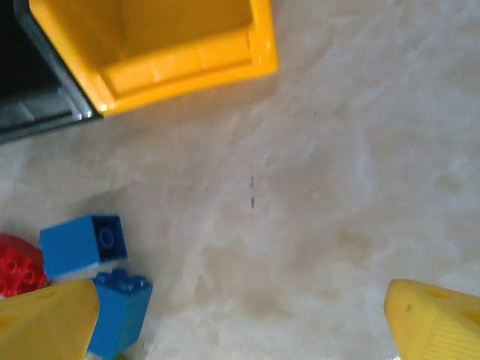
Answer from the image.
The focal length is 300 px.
the yellow container located at (211,43) height off gripper centerline, wrist view: 71 mm up
TCP lateral offset to the blue lego located at (87,241): 95 mm to the left
forward distance from the jaw tips along the tool axis to the blue lego located at (87,241): 80 mm
the yellow container located at (211,43) offset from the gripper tips along pointing direction: 117 mm
fingertip-to-yellow container located at (211,43) lateral offset: 17 mm to the left
